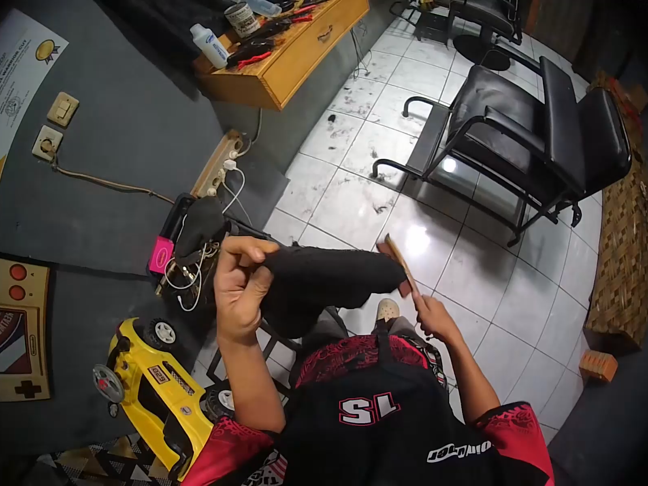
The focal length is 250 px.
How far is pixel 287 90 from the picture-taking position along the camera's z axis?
2.293 feet

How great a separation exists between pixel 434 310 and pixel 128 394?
1.14 meters

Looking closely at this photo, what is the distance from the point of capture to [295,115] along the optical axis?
1325 mm

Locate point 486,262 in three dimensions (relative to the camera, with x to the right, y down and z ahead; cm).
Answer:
(85.5, 9.7, 110.1)

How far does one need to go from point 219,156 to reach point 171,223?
0.34 meters

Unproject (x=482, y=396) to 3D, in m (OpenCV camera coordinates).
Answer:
(0.280, 0.260, 0.302)

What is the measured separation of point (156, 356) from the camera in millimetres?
654

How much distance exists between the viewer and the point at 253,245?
210 mm

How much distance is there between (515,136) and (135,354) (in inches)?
55.38

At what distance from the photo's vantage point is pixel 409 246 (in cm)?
126.5

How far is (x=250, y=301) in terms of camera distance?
22.6cm

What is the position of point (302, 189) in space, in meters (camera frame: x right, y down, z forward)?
(-0.129, -0.322, 1.468)

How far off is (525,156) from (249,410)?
104.0cm

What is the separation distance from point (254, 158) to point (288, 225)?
1.511 feet

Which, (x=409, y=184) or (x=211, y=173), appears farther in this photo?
(x=409, y=184)

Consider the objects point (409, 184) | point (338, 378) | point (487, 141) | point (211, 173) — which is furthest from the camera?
point (409, 184)

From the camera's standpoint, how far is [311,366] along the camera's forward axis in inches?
19.05

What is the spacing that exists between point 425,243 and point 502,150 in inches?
26.81

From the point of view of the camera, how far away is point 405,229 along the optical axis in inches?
49.70

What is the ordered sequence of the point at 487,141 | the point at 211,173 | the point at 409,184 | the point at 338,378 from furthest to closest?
the point at 409,184, the point at 211,173, the point at 487,141, the point at 338,378

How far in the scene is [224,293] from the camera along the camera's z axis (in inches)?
8.95
